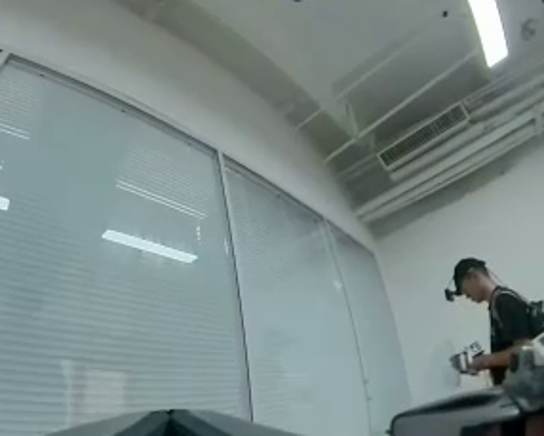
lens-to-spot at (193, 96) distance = 1.73 m
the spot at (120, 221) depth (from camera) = 0.84 m
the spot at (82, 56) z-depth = 1.13 m
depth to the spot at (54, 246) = 0.61 m
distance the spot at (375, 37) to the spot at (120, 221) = 2.76 m
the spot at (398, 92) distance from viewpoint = 3.04 m
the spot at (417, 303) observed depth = 2.91 m
